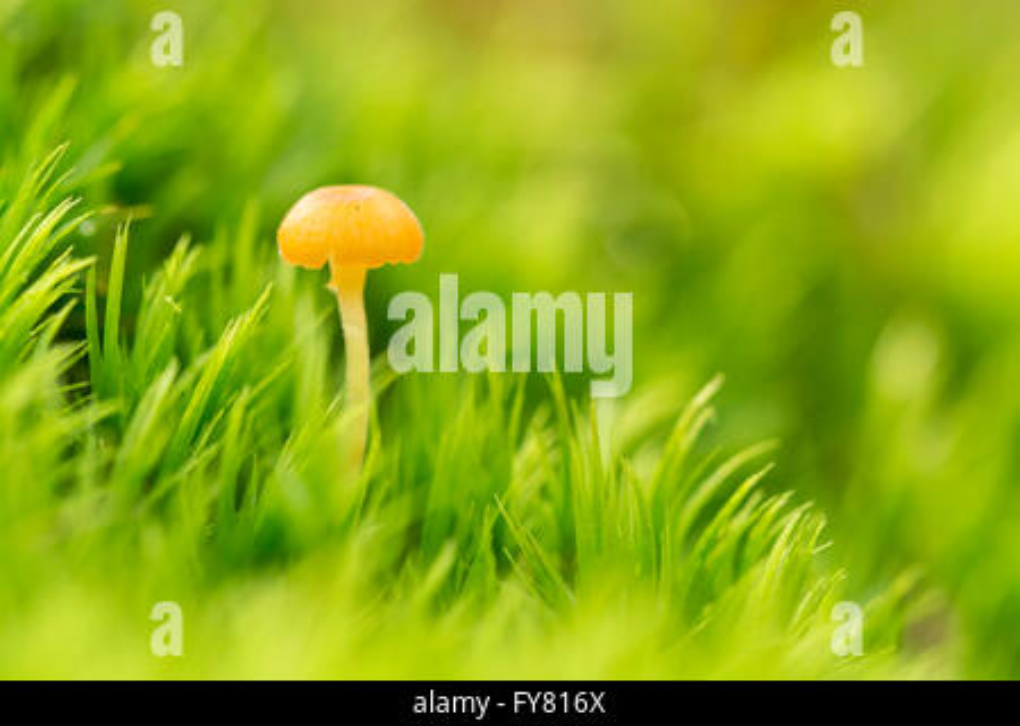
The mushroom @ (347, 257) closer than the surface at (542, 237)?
Yes.

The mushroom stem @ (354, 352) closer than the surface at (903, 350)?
Yes.

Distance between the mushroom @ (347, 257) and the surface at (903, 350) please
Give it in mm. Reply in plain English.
Straight-line distance, the mushroom @ (347, 257) to the surface at (903, 350): 51 millimeters.

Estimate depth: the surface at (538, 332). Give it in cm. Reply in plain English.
The surface at (538, 332) is at a depth of 13.4 centimeters.

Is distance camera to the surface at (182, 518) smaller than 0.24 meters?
Yes.

